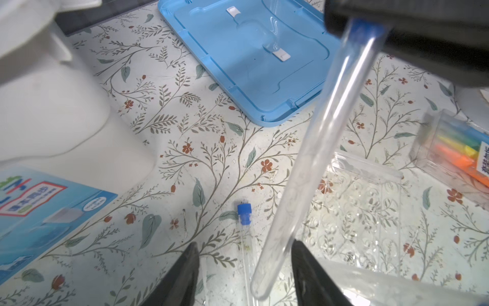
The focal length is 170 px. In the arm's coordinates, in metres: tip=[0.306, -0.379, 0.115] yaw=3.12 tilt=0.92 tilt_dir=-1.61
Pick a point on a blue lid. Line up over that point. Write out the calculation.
Blue lid: pixel (246, 87)
Where the gripper would land: (240, 248)
Error right in the image ≈ 0.008 m
Error up in the image ≈ 0.204 m
Image right, in the arm's axes = (cos(yaw), sin(yaw)) = (cos(3.12), sin(3.12)) = (-1.000, 0.022)
Image up, in the arm's axes = (-sin(yaw), cos(yaw)) = (-0.022, -1.000)
Move = error right × image right + error up × image up = 0.008 × (-1.000, 0.022) + 0.204 × (-0.022, -1.000) = (-0.012, -0.204) m
New position = tip + move = (0.306, -0.379) + (-0.012, -0.204) = (0.294, -0.583) m
Distance to move = √((-0.012)² + (-0.204)²) = 0.204 m
Lined up to begin with (within 0.02 m)? 0.204 ≥ 0.02, so no
